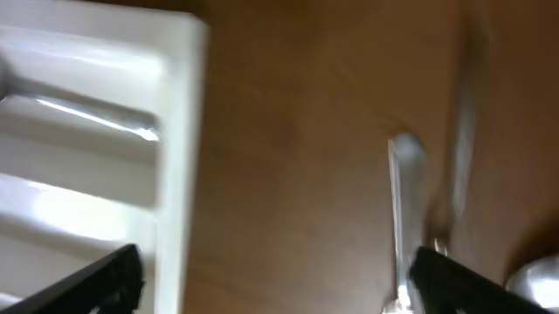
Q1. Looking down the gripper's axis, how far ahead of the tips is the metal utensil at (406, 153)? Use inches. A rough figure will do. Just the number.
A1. 4

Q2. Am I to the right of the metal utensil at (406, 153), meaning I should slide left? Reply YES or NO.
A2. NO

